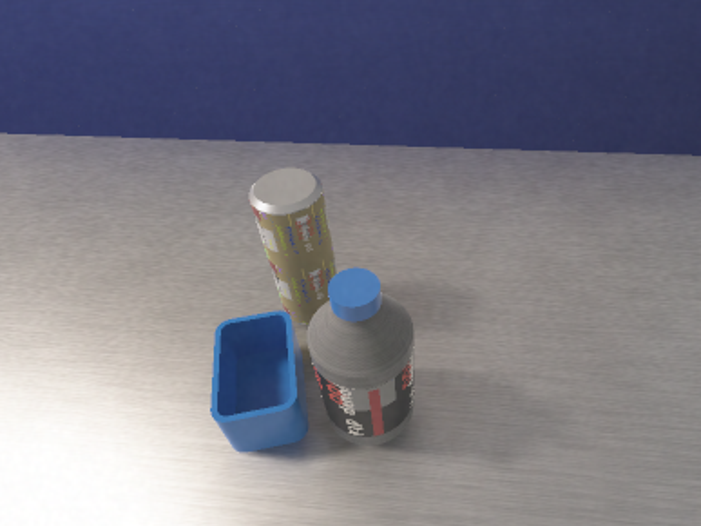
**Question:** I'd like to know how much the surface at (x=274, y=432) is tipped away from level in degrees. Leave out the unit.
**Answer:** 90

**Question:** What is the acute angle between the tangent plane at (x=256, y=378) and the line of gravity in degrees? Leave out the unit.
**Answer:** 90

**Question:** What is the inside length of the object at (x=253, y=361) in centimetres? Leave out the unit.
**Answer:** 7.9

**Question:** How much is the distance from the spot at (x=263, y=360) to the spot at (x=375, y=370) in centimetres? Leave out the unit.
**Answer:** 15.4

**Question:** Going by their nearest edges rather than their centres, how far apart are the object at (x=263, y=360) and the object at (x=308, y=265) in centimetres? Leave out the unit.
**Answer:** 2.1

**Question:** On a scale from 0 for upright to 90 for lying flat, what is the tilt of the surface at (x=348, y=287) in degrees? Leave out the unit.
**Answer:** 90

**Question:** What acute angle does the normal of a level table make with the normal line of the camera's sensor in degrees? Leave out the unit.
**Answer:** 45

